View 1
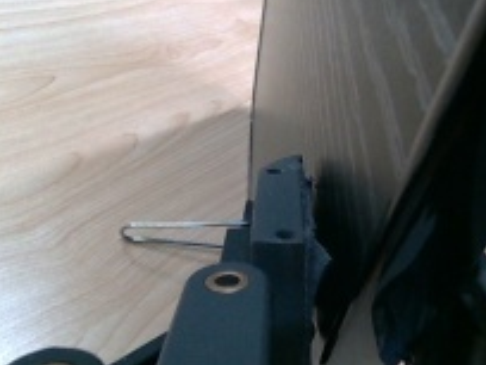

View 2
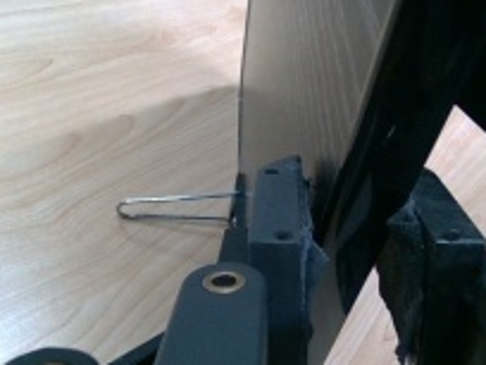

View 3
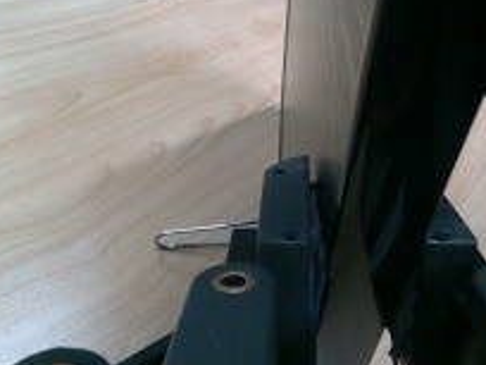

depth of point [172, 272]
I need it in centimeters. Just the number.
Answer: 29.3
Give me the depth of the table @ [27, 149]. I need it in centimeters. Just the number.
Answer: 31.7
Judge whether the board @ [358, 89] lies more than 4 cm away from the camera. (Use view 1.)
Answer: Yes
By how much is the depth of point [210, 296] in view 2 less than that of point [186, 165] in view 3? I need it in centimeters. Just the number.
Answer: 27.7
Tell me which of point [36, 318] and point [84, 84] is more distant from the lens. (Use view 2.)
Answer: point [84, 84]
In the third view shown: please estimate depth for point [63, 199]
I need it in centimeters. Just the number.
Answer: 30.3
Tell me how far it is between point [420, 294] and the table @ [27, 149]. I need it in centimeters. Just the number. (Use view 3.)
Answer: 28.6
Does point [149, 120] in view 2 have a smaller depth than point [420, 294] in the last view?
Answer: No
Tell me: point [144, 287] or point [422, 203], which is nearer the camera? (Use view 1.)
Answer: point [422, 203]
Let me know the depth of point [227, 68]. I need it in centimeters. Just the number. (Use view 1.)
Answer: 44.2
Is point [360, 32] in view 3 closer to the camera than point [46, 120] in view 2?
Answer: Yes
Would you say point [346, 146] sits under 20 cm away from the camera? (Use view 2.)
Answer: Yes
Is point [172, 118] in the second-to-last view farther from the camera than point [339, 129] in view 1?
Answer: Yes
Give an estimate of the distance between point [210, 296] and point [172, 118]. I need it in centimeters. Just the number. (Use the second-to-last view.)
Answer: 31.1
